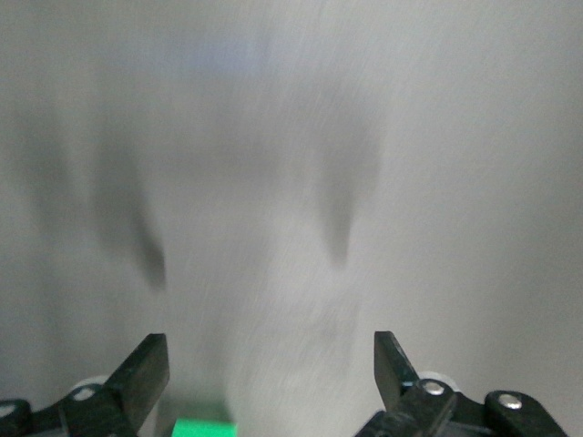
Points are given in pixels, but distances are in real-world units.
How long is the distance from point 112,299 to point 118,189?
0.188ft

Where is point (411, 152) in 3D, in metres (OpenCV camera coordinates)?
(0.057, -0.034, 0.171)

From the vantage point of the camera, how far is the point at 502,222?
188 mm

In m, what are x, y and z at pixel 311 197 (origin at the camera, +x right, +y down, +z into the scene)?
(0.009, -0.012, 0.173)

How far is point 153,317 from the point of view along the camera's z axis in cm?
18.2

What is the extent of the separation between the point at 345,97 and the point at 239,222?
0.08 meters

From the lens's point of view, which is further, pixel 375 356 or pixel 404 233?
pixel 404 233

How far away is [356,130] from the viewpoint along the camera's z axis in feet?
0.54

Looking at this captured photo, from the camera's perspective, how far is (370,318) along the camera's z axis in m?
0.20

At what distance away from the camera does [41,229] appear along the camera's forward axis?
16.1 cm

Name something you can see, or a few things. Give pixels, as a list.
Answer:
- green cube [202, 428]

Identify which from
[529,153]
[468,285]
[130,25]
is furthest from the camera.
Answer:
[468,285]

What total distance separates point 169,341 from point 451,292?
158 mm

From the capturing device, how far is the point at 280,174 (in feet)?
0.55

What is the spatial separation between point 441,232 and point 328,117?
86mm

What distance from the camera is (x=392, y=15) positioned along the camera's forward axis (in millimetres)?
150

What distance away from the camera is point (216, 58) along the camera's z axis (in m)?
0.15

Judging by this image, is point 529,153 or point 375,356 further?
point 529,153
